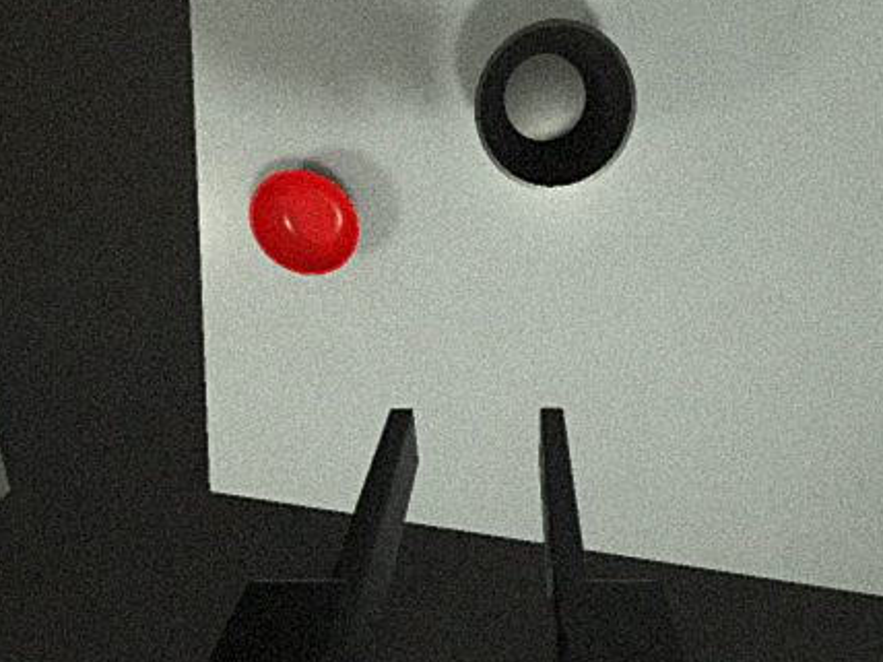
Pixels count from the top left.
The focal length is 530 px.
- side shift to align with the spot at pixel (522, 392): right: 2.0 cm
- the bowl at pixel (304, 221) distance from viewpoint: 42.5 cm
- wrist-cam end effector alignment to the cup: right: 4.0 cm, up: 6.1 cm
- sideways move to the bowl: left: 15.8 cm
